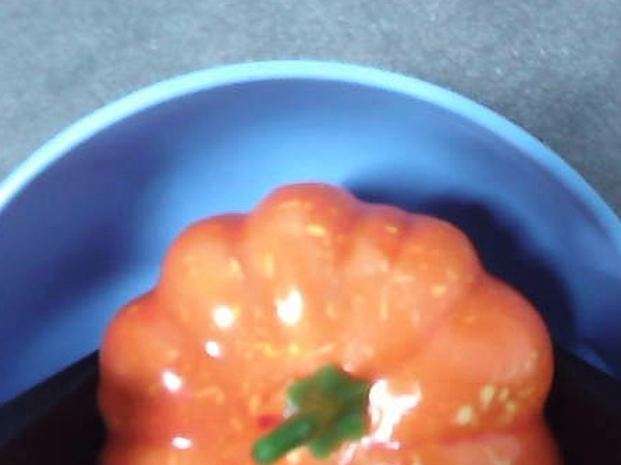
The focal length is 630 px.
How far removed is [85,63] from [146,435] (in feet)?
0.35

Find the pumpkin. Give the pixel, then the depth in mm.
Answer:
(329, 405), 90 mm

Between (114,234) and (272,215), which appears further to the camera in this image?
(114,234)

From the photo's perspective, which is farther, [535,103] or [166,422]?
[535,103]

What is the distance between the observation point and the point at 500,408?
93 millimetres

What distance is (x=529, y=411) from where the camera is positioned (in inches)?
3.77

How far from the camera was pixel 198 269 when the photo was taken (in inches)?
4.06

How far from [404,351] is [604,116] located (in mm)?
102

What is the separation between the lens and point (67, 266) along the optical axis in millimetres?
129

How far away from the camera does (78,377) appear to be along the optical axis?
109mm

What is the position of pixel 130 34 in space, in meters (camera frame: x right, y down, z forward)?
(-0.047, -0.052, 0.165)

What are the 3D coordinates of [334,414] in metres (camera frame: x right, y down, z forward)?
(0.004, 0.026, 0.091)

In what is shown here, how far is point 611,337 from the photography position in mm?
119

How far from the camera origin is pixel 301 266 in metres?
0.10

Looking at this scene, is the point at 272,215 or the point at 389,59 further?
the point at 389,59

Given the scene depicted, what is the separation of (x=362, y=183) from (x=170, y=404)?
0.228ft

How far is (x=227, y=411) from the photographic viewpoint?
0.10m
